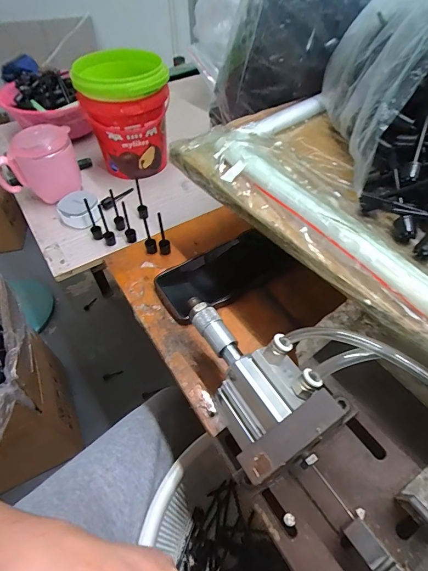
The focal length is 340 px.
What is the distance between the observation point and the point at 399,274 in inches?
8.60

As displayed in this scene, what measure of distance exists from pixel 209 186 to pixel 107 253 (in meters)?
0.195

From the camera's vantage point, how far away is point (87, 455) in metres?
0.447

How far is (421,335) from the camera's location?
0.205m

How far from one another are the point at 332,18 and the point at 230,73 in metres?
0.137

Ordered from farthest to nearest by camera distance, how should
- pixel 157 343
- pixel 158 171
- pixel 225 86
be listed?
pixel 158 171
pixel 225 86
pixel 157 343

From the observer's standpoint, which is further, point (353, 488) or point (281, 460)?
point (353, 488)

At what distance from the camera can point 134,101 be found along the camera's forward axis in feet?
1.510

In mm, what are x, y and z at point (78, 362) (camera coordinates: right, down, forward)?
(-464, 262, 1150)

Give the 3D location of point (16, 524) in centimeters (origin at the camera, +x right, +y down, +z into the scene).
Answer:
(-12.2, 14.8, 20.9)

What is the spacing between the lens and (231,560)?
1.515 feet

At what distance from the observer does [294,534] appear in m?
0.239

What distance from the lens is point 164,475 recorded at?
0.440 m

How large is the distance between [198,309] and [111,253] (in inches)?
8.20

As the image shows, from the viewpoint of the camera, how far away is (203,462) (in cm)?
46.2

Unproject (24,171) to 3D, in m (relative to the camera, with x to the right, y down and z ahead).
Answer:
(-0.277, -0.166, 0.492)

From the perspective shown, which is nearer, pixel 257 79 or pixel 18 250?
pixel 257 79

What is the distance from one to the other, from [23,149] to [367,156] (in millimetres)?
426

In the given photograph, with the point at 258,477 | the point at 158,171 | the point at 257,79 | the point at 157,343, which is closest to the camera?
the point at 258,477

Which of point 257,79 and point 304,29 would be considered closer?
point 304,29

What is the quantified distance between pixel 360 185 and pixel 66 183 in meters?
0.480

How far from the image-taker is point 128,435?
0.464 m

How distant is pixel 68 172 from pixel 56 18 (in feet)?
2.397
